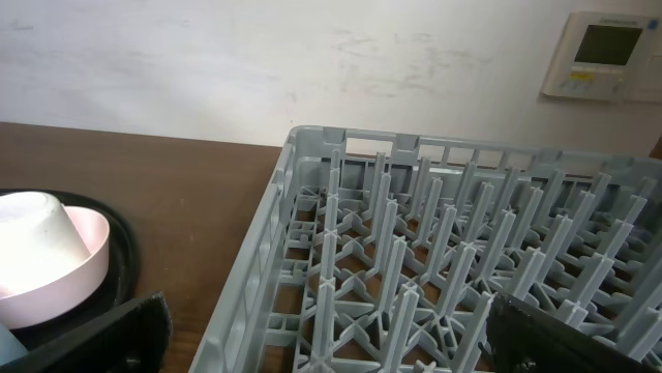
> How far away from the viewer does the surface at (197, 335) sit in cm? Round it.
28
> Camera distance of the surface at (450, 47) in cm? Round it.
54
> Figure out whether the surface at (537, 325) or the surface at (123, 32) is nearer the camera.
surface at (537, 325)
